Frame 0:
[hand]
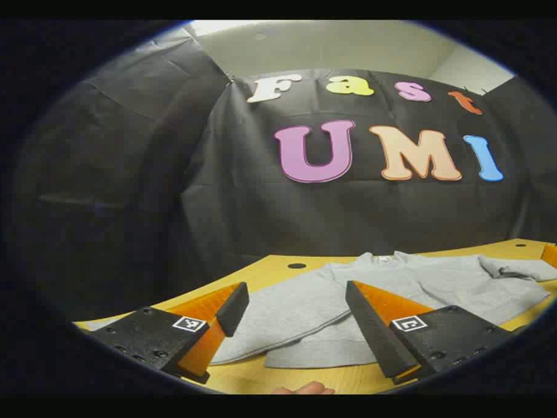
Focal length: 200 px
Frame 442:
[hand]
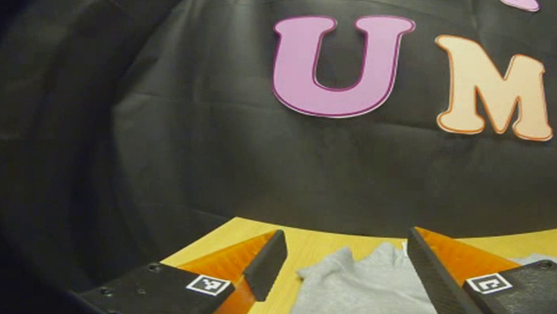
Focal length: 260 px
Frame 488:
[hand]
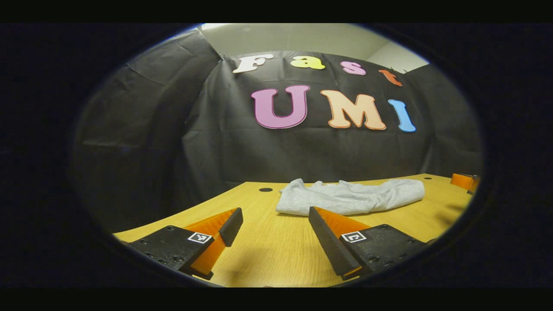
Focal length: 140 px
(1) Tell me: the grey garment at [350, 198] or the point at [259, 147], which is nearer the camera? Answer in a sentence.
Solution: Weighing the grey garment at [350, 198] against the point at [259, 147] for camera distance, the nearer is the grey garment at [350, 198].
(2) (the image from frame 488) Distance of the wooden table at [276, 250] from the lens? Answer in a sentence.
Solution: The wooden table at [276, 250] is at a depth of 190 mm.
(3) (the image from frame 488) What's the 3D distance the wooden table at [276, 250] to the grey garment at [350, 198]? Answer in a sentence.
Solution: The vector from the wooden table at [276, 250] to the grey garment at [350, 198] has a length of 269 mm.
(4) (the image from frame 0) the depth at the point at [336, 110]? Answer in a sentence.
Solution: The point at [336, 110] lies at roughly 655 mm from the camera.
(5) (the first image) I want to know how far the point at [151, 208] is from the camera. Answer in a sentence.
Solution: The point at [151, 208] sits 563 mm from the camera.
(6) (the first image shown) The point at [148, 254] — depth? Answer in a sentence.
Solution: In camera coordinates, the point at [148, 254] has a depth of 545 mm.
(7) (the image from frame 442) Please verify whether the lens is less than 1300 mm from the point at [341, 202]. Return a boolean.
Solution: true
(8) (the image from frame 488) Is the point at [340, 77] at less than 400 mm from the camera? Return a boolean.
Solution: false
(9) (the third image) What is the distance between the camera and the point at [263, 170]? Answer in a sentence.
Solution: The point at [263, 170] lies at roughly 659 mm from the camera.
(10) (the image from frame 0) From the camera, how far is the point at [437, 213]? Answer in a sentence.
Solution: In camera coordinates, the point at [437, 213] has a depth of 541 mm.
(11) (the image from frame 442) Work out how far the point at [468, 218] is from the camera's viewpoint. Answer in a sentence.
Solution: The point at [468, 218] lies at roughly 448 mm from the camera.
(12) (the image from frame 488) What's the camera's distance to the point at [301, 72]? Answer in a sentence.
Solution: The depth at the point at [301, 72] is 623 mm.
